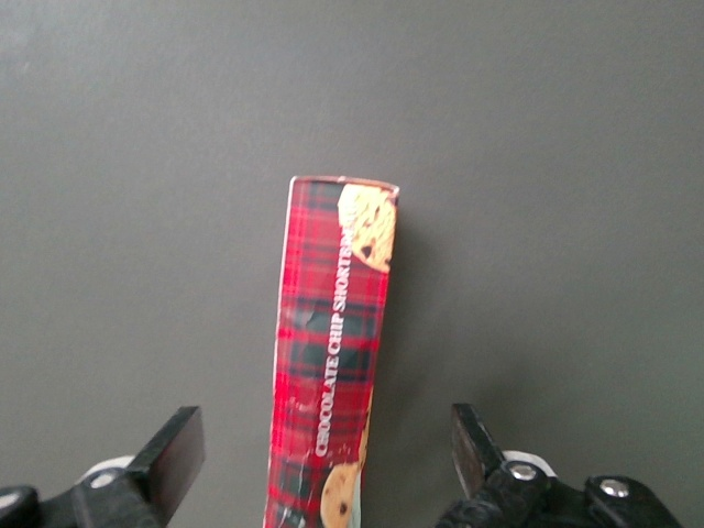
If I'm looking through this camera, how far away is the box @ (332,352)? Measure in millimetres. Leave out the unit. 163
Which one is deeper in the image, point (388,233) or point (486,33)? point (486,33)
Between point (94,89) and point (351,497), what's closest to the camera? point (351,497)
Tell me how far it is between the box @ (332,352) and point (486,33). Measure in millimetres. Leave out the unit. 191
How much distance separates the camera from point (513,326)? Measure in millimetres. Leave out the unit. 244
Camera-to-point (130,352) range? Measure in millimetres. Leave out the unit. 250
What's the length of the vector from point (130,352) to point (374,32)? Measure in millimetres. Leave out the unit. 229
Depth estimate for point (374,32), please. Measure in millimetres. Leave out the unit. 231
